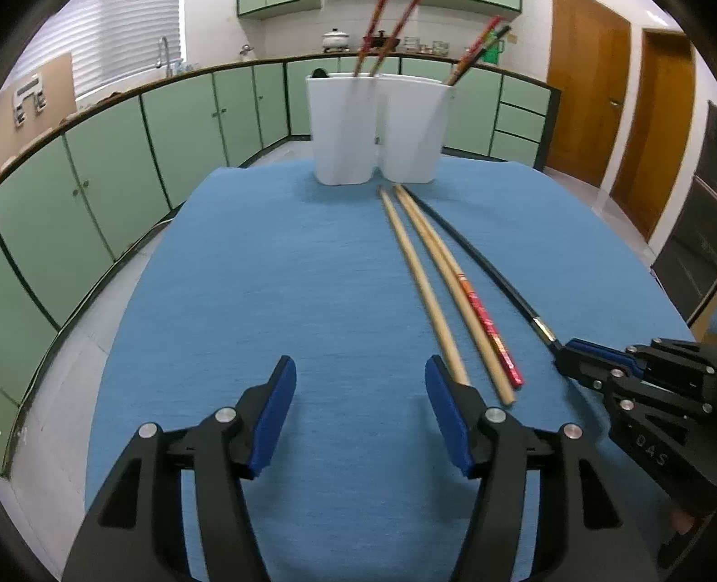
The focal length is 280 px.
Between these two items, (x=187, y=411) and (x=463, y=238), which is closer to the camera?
(x=187, y=411)

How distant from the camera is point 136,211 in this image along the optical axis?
3.253 ft

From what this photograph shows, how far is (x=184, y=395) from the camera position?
0.13 meters

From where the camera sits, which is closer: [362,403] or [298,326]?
[362,403]

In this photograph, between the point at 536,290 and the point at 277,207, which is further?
the point at 277,207

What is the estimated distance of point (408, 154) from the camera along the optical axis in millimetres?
274

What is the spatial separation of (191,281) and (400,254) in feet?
0.55

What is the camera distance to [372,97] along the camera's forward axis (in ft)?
0.72

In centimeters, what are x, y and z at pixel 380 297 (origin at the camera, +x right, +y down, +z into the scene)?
(1.5, 0.4, 18.1)

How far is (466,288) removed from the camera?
0.589ft

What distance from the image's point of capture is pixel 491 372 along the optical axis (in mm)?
138

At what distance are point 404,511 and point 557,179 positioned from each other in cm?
267.7

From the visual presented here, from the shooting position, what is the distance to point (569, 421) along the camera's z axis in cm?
11.2

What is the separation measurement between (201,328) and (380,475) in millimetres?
139

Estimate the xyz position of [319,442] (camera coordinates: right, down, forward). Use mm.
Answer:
(-18, 71, 116)

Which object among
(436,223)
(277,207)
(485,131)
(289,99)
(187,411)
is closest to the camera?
(187,411)

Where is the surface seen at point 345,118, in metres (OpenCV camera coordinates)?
(-0.013, -0.167, 0.233)

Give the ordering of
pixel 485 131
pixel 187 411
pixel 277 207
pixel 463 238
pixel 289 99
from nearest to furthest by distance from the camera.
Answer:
pixel 187 411
pixel 463 238
pixel 277 207
pixel 485 131
pixel 289 99

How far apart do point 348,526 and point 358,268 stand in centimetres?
16.2

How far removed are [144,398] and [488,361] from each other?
205mm

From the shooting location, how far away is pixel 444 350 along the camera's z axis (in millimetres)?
149

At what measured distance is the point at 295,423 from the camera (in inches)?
4.83

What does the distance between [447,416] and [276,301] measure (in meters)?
0.13
